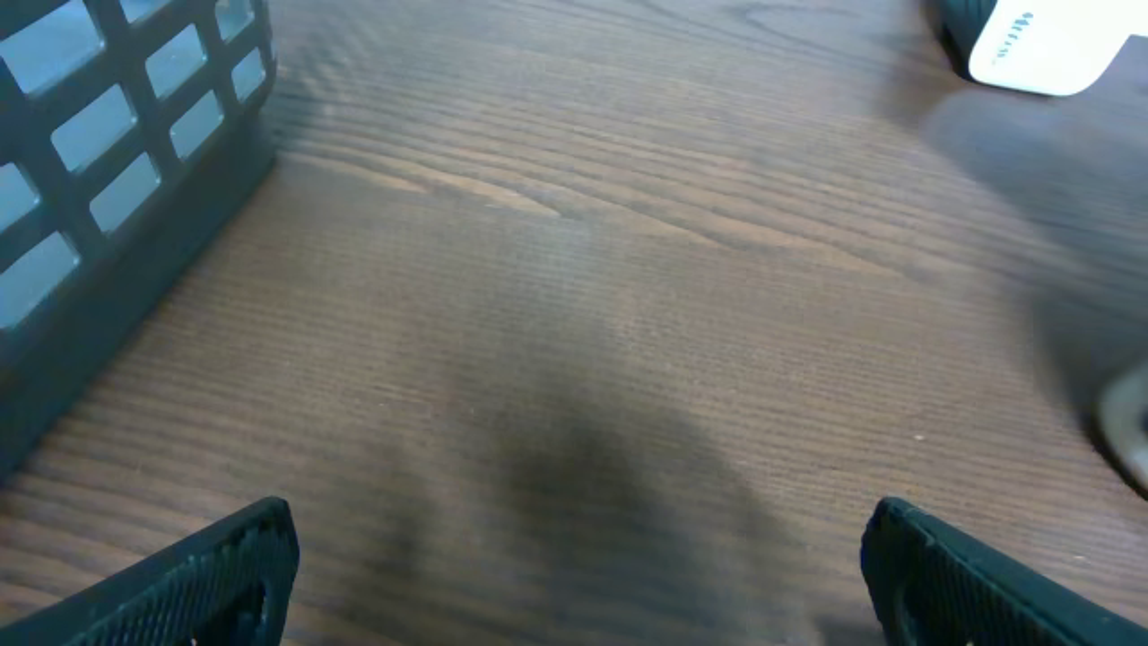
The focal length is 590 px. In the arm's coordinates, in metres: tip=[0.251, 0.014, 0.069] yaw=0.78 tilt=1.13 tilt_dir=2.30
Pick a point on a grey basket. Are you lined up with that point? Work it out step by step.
Grey basket: at (137, 78)
Spot straight below the gripper: (536, 629)
Error right in the picture ≈ -0.122 m
Error up in the picture ≈ 0.117 m
Picture right, in the arm's axes = (cos(yaw), sin(yaw)) = (cos(0.78), sin(0.78)) = (0.711, 0.703)
Picture up, in the arm's axes = (-sin(yaw), cos(yaw)) = (-0.703, 0.711)
Move = error right · picture right + error up · picture up = -0.122 · (0.711, 0.703) + 0.117 · (-0.703, 0.711) = (-0.169, -0.003) m
New position = tip + move = (0.251, 0.014) + (-0.169, -0.003) = (0.082, 0.011) m
Length of the move = √((-0.169)² + (-0.003)²) = 0.169 m
Lined up (within 0.02 m)? 0.169 ≥ 0.02, so no
